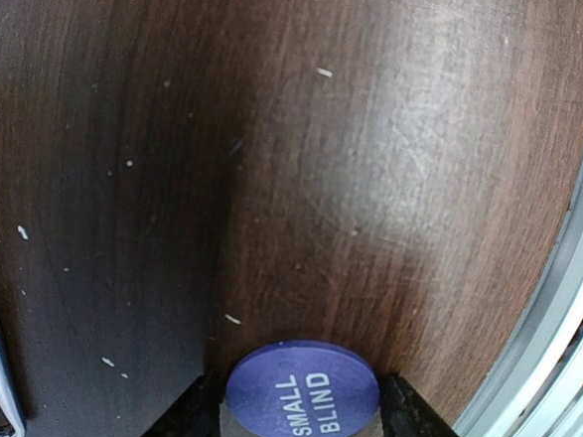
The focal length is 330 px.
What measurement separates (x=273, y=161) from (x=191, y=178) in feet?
0.06

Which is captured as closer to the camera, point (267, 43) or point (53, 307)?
point (267, 43)

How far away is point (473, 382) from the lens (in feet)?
0.30

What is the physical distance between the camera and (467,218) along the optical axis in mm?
74

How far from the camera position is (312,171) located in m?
0.07

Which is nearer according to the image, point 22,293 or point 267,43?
point 267,43

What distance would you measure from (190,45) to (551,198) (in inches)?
3.83

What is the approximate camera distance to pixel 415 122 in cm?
6.8

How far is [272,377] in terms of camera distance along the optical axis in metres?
0.09

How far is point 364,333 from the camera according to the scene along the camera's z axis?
0.09 m

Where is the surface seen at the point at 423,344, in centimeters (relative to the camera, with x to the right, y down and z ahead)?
(3.7, 3.6, 8.5)

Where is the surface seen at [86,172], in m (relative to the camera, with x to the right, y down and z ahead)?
(-0.052, -0.012, 0.074)

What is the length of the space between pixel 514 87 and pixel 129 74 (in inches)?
3.56

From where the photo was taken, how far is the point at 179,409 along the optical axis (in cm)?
7.1

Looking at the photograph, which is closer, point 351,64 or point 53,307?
point 351,64

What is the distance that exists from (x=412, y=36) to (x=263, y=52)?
0.106 feet

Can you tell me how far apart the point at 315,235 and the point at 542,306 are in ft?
0.26

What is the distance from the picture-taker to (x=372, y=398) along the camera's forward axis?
8.9 cm

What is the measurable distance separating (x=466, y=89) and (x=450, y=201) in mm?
26

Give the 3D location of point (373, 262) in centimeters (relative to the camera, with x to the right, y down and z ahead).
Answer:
(2.0, 1.1, 7.8)

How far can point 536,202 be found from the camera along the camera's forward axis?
7.1cm
